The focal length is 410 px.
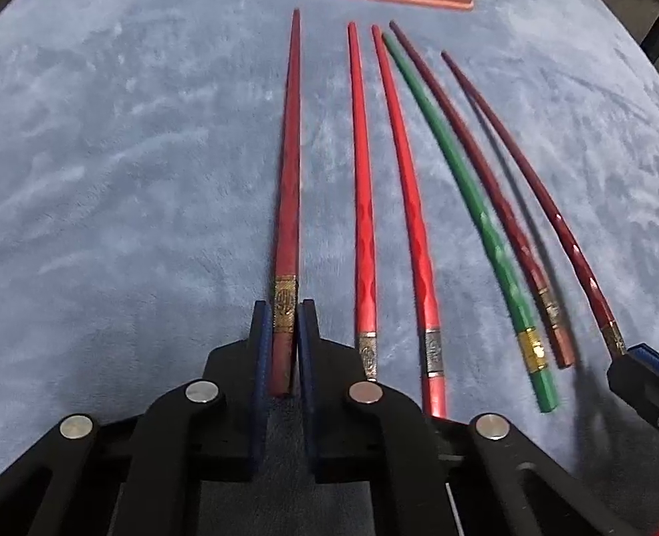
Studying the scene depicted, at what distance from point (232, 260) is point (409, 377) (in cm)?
8.5

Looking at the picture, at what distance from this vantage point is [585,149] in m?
0.241

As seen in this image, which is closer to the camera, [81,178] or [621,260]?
[81,178]

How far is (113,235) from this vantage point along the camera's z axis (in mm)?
156

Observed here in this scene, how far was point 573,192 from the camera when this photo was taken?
8.66 inches

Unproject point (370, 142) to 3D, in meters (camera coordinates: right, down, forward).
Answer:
(0.022, -0.063, 0.202)

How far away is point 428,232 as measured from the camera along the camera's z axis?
187mm

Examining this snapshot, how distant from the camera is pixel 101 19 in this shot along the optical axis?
0.676ft

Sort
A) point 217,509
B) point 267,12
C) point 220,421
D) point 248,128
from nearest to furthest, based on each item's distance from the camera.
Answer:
point 220,421
point 217,509
point 248,128
point 267,12

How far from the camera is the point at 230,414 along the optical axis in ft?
0.248

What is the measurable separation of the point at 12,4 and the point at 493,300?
0.393 m

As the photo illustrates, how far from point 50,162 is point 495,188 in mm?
227

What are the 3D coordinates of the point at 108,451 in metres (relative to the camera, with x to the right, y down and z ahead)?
(-0.039, 0.036, 0.063)

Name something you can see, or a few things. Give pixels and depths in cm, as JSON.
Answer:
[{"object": "dark red chopstick", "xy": [289, 171], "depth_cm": 18.1}, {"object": "blue-covered desk", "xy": [49, 171], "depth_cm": 15.9}]

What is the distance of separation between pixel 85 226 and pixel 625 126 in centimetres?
39.0

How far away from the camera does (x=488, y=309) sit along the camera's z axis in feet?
0.582

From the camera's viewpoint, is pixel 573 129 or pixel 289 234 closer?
pixel 289 234

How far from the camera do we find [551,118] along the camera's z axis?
9.67 inches
